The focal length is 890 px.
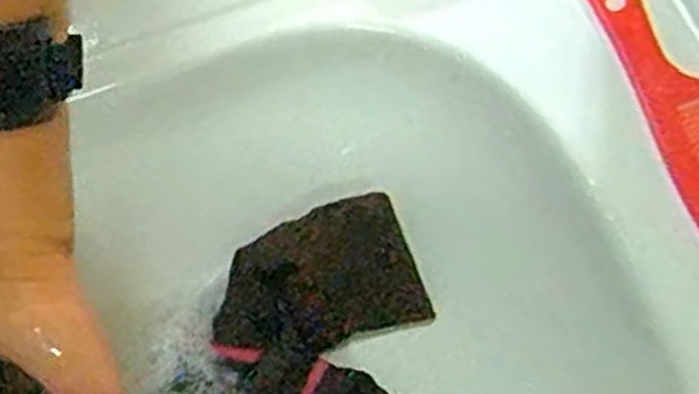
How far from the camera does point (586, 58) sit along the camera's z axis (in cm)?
43.8

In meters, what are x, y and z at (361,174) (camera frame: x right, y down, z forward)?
(0.005, -0.011, 0.452)

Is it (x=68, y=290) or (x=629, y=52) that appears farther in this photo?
(x=629, y=52)

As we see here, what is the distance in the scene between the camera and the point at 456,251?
1.476 feet

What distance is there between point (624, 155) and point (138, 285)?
9.53 inches

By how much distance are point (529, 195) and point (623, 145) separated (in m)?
0.045

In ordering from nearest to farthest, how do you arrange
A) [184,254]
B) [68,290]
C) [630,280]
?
1. [68,290]
2. [630,280]
3. [184,254]

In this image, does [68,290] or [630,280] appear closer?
[68,290]

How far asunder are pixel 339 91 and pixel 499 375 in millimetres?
157

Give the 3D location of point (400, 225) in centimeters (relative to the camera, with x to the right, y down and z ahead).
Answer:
(2.4, 1.4, 45.5)

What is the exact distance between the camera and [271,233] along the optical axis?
46.3 centimetres

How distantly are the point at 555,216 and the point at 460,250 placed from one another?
0.048 m

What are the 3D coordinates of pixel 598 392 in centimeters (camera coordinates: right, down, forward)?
(10.8, 8.7, 42.4)

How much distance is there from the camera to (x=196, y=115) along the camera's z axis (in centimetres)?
44.7

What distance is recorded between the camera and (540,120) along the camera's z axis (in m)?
0.425

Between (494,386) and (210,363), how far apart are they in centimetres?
14.1

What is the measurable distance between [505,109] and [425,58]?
0.142ft

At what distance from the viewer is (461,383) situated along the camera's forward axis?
0.456m

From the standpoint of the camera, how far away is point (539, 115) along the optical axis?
0.426 m

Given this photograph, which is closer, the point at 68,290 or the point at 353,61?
the point at 68,290

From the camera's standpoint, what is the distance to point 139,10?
16.68 inches

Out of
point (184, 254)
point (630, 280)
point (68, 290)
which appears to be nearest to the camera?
point (68, 290)

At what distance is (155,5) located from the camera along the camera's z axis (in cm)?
42.5
